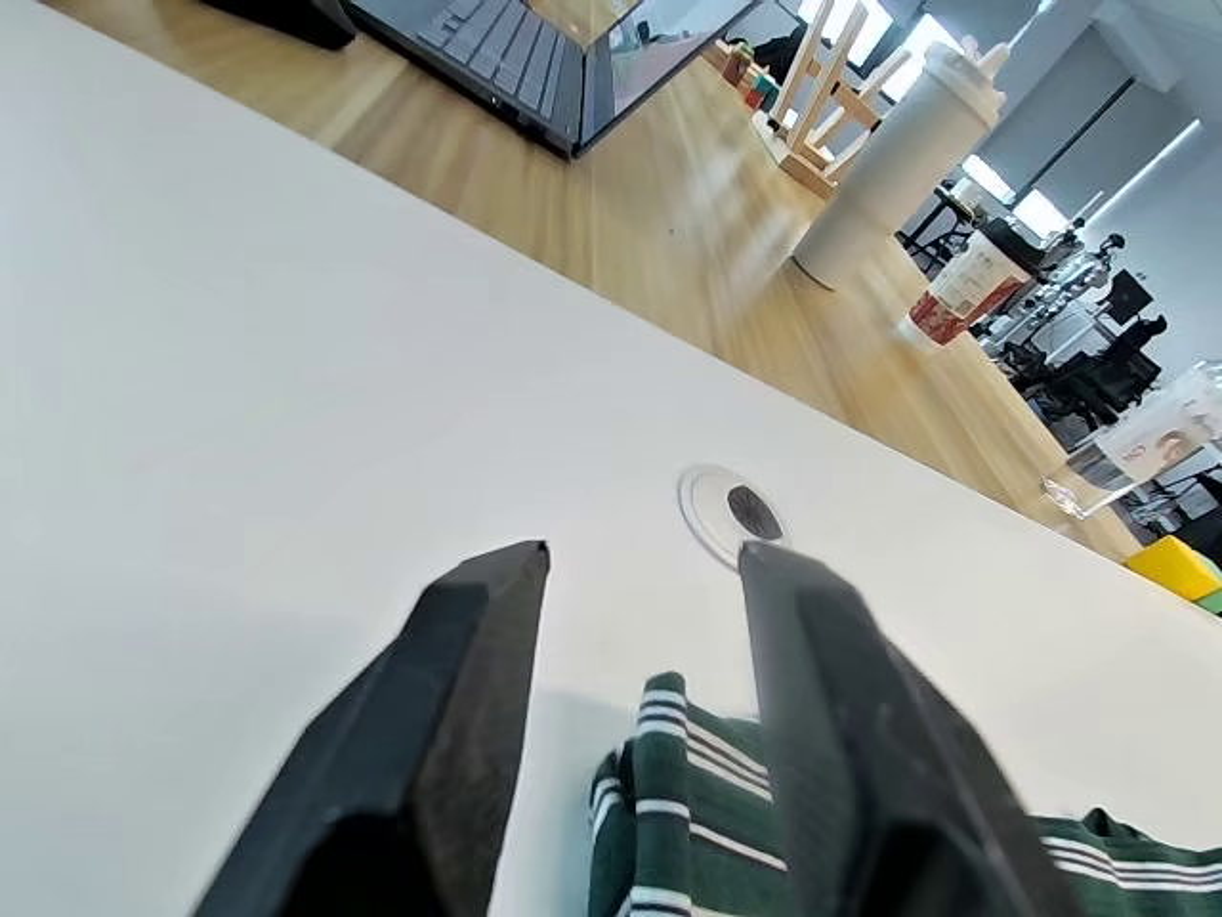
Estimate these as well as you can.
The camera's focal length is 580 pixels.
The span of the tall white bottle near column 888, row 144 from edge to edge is eight centimetres.
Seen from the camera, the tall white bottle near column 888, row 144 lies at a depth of fifty-one centimetres.
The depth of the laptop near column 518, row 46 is forty-eight centimetres.
